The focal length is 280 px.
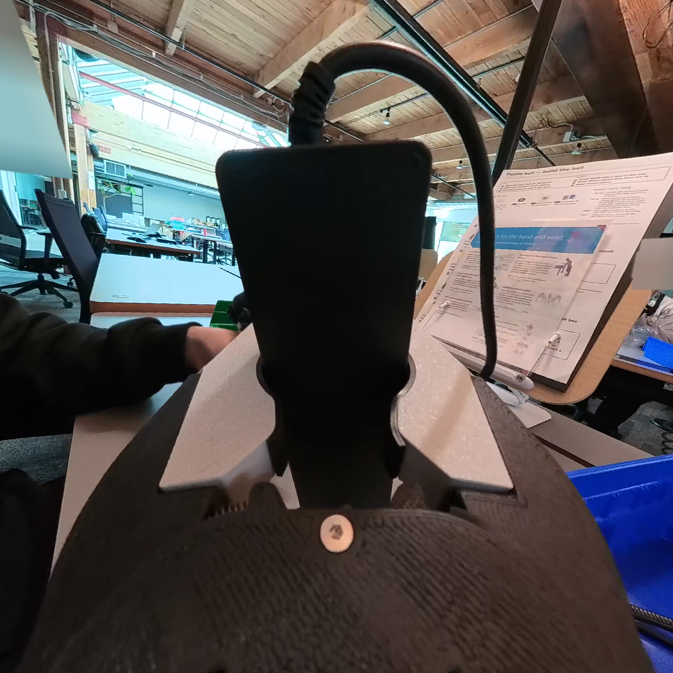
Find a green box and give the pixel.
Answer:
(222, 320)

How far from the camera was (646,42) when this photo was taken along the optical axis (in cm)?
217.3

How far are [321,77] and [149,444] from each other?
93 mm

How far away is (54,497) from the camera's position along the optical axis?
0.284 metres

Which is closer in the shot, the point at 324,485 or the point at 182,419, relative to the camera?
the point at 182,419

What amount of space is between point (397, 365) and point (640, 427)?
3.372 m

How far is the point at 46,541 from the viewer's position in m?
0.241

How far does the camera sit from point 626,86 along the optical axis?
254.0 cm

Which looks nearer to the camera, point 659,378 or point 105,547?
point 105,547

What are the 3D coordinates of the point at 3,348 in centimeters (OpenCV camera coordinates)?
(-36.4, 1.4, 30.8)

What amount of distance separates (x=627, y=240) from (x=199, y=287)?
3.850 feet

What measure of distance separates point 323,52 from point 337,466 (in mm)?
5280

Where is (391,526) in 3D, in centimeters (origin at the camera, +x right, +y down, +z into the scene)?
(1.0, 3.4, 5.1)

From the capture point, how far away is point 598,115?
2.575 m

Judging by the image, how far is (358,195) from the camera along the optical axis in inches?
2.55

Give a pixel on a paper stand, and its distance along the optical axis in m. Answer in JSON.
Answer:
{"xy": [546, 284], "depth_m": 0.475}

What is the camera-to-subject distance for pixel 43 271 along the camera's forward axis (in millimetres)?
2709

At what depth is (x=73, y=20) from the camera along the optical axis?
3.298m
